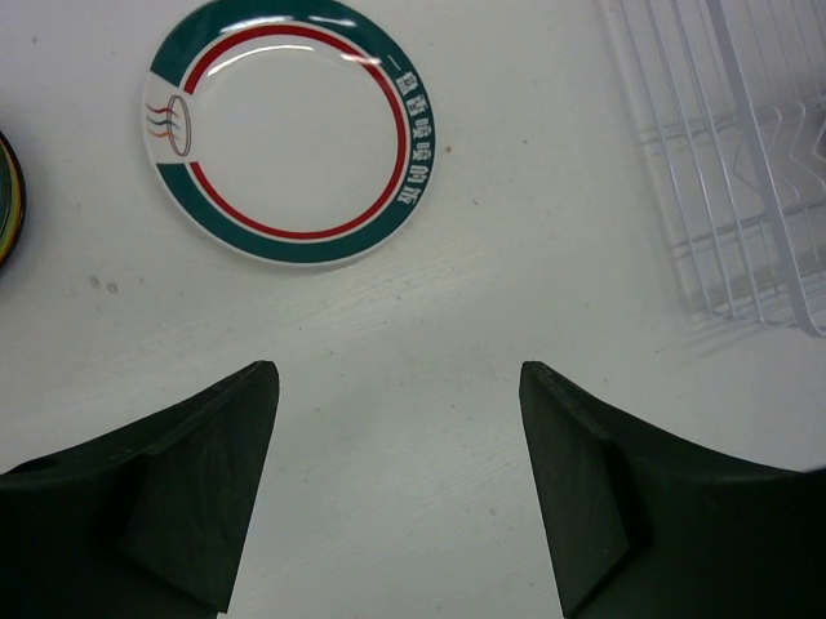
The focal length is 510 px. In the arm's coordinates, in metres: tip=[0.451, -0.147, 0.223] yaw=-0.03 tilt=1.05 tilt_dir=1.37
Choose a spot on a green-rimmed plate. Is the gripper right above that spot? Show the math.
Green-rimmed plate: at (291, 128)
Going straight down, the gripper lands at: (324, 380)
Gap right in the image ~ -0.029 m
Gap up in the image ~ 0.180 m
Image right, in the arm's axes = (cos(yaw), sin(yaw)) = (cos(-0.03), sin(-0.03)) = (1.000, -0.030)
Image up, in the arm's axes = (-sin(yaw), cos(yaw)) = (0.030, 1.000)
Move = gap right * image right + gap up * image up = -0.029 * (1.000, -0.030) + 0.180 * (0.030, 1.000) = (-0.024, 0.181) m
New position = tip + move = (0.451, -0.147) + (-0.024, 0.181) = (0.427, 0.034) m
Length of the move = sqrt((-0.024)**2 + 0.181**2) = 0.183 m
Lined up (within 0.02 m)? 0.183 >= 0.02, so no
